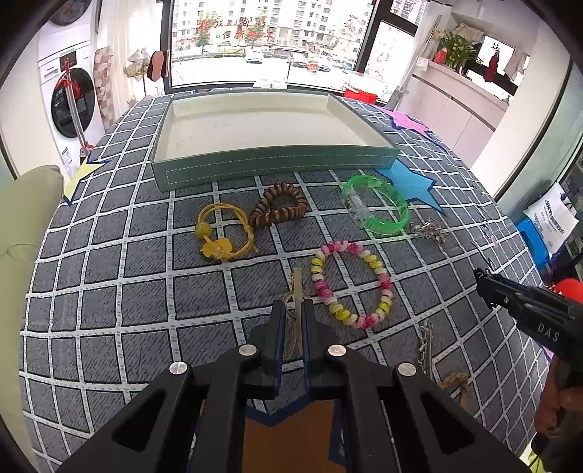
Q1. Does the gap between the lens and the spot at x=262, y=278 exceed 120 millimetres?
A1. Yes

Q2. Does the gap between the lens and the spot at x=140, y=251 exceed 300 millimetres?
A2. No

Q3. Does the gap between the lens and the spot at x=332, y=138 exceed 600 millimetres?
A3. No

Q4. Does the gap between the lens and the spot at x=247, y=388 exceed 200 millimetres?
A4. No

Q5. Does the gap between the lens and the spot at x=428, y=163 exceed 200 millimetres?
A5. Yes

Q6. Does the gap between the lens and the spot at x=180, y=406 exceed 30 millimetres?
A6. Yes

